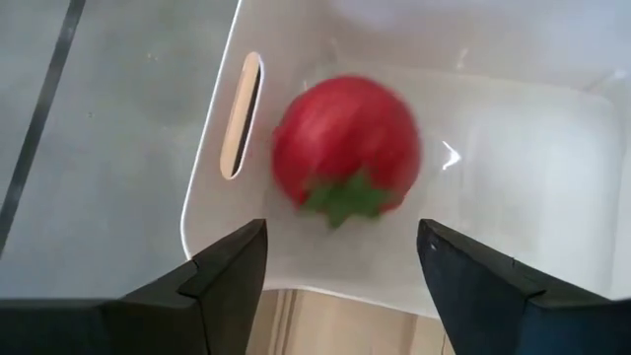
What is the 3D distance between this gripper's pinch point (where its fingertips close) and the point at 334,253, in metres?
0.070

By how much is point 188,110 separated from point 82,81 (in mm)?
93

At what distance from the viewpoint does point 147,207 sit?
20.9cm

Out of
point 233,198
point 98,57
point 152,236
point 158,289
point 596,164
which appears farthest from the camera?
point 98,57

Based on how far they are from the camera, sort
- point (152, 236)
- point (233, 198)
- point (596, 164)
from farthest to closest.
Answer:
point (152, 236) > point (596, 164) > point (233, 198)

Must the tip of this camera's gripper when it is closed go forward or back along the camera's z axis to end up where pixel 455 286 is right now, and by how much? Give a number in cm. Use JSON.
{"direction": "back", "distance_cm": 2.6}

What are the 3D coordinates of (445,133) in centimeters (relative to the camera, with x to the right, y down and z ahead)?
(6.9, -2.5, 17.2)

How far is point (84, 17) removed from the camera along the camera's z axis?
0.787 ft

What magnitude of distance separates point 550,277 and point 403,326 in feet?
0.373

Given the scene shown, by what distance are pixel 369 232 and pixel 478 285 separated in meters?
0.101

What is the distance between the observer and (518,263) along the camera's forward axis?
0.074 m

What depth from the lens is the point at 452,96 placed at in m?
0.173

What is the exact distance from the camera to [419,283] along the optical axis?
0.167 metres

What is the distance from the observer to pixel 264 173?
15.5cm

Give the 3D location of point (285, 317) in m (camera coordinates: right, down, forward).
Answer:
(-0.018, 0.077, 0.178)

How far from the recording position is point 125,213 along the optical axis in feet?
0.694

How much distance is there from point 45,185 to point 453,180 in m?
0.272

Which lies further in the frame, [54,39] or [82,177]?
[54,39]

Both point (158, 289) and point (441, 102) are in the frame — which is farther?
point (441, 102)

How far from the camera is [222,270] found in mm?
68

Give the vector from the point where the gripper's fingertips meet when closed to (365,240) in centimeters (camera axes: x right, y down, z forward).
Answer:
(1.6, 1.4, 6.4)

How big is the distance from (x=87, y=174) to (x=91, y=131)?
3.0cm

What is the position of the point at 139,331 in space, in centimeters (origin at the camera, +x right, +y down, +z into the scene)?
(-2.2, 1.9, 4.0)

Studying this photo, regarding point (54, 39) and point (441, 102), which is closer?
point (441, 102)

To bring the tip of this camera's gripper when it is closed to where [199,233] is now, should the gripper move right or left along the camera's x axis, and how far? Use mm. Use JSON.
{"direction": "left", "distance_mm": 51}

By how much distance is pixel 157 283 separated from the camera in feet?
0.207

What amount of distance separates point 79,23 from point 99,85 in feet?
0.186
